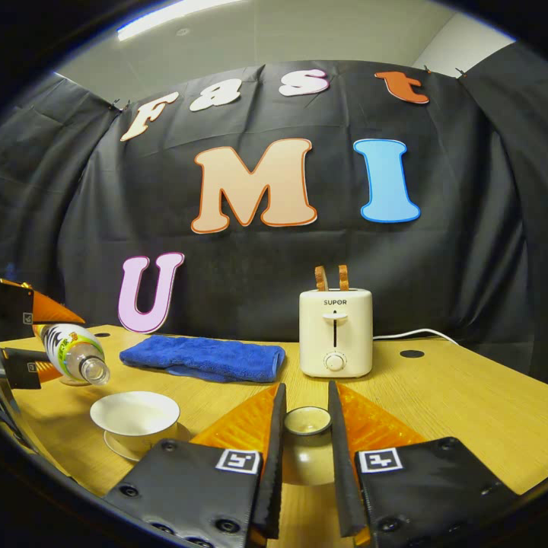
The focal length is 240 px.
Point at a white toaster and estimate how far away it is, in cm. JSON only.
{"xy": [334, 310], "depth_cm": 38.7}
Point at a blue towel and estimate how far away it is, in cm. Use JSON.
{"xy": [205, 358], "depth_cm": 38.9}
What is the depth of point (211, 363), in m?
0.377
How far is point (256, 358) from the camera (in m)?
0.413
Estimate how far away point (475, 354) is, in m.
0.436
